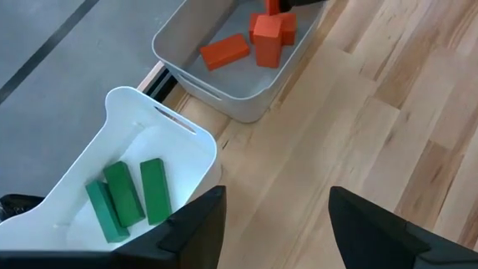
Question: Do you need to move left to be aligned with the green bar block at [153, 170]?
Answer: Yes

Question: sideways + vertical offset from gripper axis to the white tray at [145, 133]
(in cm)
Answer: 15.5 cm to the left, 3.9 cm down

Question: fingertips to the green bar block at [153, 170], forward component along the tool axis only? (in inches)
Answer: 7.6 in

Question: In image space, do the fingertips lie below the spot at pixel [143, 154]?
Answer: Yes

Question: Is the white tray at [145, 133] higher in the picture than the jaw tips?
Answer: Yes

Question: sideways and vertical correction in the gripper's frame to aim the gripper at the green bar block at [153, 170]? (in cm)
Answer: 13.4 cm to the left, 7.3 cm down

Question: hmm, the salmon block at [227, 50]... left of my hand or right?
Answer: Left

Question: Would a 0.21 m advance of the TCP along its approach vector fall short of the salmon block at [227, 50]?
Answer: Yes

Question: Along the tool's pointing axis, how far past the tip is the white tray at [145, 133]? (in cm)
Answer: 23.5 cm

